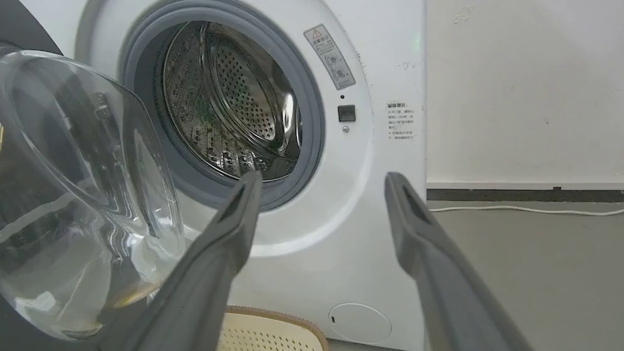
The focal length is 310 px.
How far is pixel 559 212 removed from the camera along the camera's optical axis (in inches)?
33.29

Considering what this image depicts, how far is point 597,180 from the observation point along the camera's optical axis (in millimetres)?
819

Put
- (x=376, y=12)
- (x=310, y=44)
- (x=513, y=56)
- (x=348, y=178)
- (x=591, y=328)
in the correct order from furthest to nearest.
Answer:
(x=513, y=56) → (x=591, y=328) → (x=348, y=178) → (x=310, y=44) → (x=376, y=12)

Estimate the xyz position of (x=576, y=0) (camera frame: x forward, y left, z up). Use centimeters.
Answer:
(65.3, -60.4, 39.8)

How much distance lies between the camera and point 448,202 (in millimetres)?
982

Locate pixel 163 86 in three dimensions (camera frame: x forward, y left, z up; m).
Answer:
(0.546, 0.268, 0.161)

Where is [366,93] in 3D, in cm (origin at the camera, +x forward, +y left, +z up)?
(37.2, -6.6, 10.1)

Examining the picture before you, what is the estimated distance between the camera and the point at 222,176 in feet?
1.96

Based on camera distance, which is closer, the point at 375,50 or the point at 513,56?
the point at 375,50

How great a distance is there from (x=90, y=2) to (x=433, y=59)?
2.450ft

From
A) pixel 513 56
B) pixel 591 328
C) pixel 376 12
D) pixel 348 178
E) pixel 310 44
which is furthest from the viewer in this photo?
pixel 513 56

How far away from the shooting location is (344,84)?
38.0cm

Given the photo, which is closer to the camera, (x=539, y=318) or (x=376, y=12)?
(x=376, y=12)

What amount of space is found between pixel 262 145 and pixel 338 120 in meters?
0.49

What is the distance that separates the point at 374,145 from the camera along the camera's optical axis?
0.39 meters

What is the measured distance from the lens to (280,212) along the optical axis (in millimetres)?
513

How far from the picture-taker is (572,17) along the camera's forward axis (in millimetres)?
670

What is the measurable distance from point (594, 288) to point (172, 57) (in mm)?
970

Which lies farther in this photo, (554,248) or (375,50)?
(554,248)

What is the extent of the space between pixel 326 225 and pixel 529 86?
2.220 feet

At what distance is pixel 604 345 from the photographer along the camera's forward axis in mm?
538

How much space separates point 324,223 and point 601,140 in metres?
0.81

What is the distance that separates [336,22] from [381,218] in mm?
264
